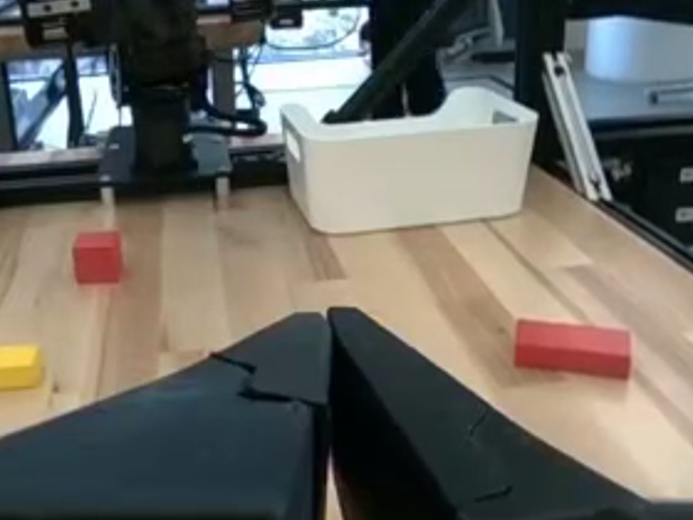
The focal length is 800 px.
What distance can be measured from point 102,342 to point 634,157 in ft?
1.89

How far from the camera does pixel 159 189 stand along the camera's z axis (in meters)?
0.73

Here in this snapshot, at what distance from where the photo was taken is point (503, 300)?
0.54m

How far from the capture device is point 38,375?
442 mm

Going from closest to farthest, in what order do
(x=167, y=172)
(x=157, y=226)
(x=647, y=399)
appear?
1. (x=647, y=399)
2. (x=157, y=226)
3. (x=167, y=172)

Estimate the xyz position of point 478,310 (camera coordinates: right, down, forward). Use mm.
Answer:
(82, 32, 531)

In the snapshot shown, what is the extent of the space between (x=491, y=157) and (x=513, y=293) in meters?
0.14

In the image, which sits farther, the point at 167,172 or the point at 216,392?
the point at 167,172

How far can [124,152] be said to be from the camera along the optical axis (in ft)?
2.54

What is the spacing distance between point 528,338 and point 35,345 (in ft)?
0.97

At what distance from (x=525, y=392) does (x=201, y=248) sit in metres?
0.29

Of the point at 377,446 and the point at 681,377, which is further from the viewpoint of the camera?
the point at 681,377

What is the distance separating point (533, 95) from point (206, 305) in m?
0.41

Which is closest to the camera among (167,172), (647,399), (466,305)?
(647,399)

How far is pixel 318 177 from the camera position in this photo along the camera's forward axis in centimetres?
62.4

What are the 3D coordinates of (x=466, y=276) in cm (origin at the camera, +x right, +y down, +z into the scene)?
(8.2, 1.0, 57.7)

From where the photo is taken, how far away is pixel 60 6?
55.5 cm

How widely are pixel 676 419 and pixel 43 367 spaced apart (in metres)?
0.34

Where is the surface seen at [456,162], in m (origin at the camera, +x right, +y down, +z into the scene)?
(0.085, -0.078, 0.645)

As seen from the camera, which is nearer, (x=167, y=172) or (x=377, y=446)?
(x=377, y=446)

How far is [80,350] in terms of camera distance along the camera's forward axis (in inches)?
18.87

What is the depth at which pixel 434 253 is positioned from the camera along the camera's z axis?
2.014 feet

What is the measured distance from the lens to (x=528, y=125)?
651mm
